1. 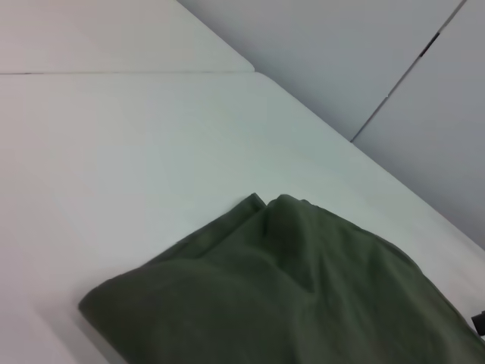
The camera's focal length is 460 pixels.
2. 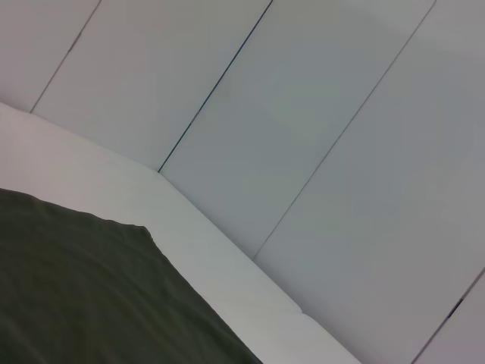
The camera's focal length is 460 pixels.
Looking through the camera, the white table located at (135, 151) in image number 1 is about four hundred six millimetres away.
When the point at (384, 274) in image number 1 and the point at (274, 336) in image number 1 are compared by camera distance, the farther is the point at (384, 274) in image number 1.
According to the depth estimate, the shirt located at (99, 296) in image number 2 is four hundred seventy-one millimetres from the camera.
